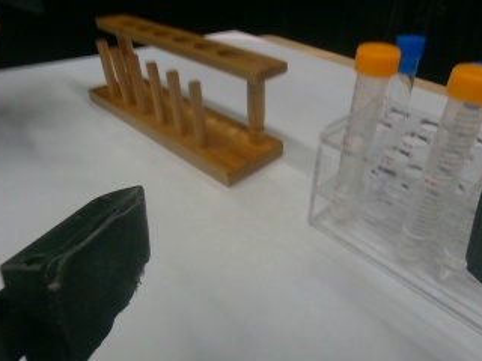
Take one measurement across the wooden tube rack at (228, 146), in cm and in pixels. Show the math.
Real span ≈ 10.1 cm
Opposite edges: (170, 147), (204, 38)
Apparent span = √((204 − 170)² + (147 − 38)²) = 114 px
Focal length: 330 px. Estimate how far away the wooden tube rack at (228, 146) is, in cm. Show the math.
Distance from the camera = focal length × real span / apparent span = 330 × 10.1 / 114 = 29.2 cm
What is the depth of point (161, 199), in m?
0.248
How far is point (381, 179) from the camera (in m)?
0.180
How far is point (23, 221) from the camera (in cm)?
22.5
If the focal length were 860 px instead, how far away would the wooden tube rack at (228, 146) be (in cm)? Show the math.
Distance from the camera = focal length × real span / apparent span = 860 × 10.1 / 114 = 76.2 cm
